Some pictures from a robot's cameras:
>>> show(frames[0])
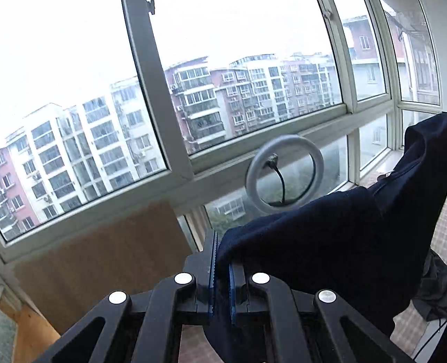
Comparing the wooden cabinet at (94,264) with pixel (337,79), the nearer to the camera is the wooden cabinet at (94,264).
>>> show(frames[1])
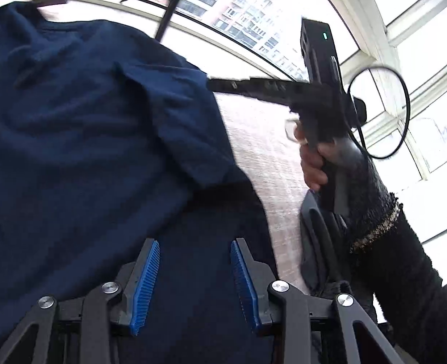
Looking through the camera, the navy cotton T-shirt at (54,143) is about one hundred thirty-three millimetres away.
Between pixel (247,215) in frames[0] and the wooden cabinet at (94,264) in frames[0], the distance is five hundred fifty-three millimetres.
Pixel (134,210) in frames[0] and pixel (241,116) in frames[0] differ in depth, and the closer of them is pixel (134,210) in frames[0].
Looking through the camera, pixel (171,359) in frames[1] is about one hundred nineteen millimetres away.
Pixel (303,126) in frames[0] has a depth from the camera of seven hundred sixty-four millimetres.
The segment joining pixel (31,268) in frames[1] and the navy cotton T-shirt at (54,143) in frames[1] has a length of ninety-six millimetres.
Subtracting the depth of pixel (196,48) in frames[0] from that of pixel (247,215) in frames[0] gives two hundred thirty-two millimetres.
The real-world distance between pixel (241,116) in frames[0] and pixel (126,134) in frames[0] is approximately three hundred sixty-eight millimetres.
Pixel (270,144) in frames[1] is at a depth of three hundred sixty-three millimetres.
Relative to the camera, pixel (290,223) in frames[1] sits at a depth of two hundred ninety-six millimetres.
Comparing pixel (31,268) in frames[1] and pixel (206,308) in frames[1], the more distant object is pixel (206,308) in frames[1].
